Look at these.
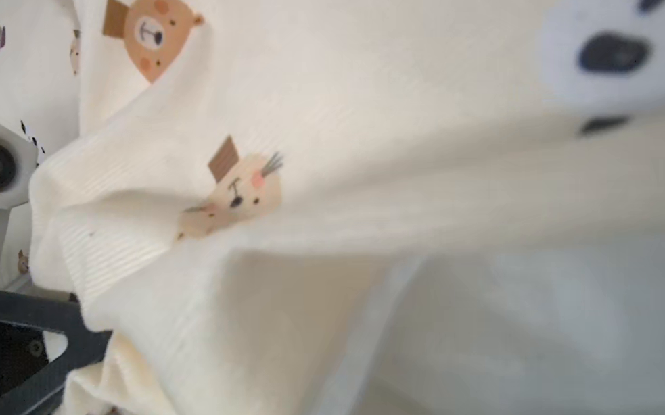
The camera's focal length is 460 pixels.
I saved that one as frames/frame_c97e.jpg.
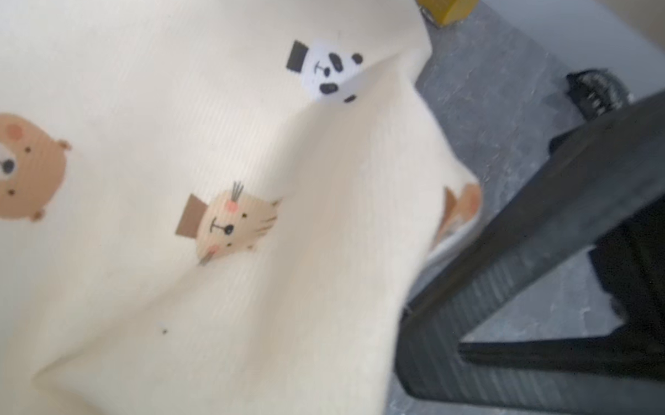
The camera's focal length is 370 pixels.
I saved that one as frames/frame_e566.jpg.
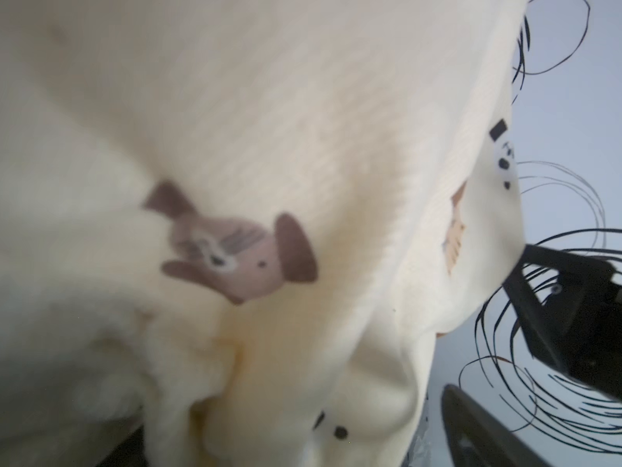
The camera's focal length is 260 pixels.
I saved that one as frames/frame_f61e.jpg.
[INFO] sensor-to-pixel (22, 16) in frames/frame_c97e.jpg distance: 297 millimeters
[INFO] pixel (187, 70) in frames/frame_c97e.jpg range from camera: 117 millimeters
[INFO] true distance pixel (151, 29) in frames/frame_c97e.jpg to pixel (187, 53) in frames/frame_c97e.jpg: 18 millimeters
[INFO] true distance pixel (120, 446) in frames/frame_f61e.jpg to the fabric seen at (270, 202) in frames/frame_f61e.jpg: 68 millimeters
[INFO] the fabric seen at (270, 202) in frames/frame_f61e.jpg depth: 54 millimeters
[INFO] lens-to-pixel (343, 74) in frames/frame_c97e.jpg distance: 91 millimeters
